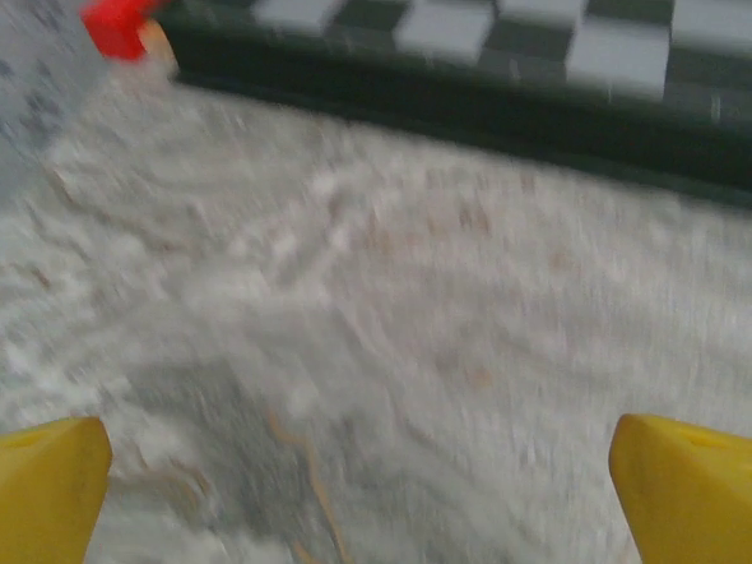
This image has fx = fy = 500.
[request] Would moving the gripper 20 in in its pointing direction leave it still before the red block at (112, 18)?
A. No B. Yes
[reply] A
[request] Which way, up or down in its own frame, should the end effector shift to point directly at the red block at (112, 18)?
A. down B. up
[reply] B
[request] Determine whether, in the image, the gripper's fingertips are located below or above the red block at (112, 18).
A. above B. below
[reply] B
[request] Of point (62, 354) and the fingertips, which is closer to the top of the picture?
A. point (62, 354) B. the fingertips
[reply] A
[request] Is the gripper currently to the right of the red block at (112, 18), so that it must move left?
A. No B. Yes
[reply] B
